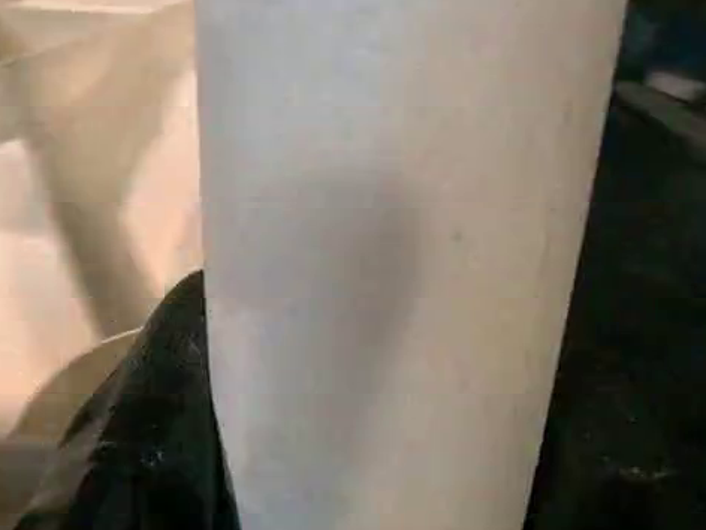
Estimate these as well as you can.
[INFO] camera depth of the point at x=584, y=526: 7 centimeters
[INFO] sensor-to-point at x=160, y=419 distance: 6 centimeters
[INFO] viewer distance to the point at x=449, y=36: 4 centimeters
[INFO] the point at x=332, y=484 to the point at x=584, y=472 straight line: 3 centimeters
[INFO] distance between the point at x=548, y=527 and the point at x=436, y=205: 5 centimeters
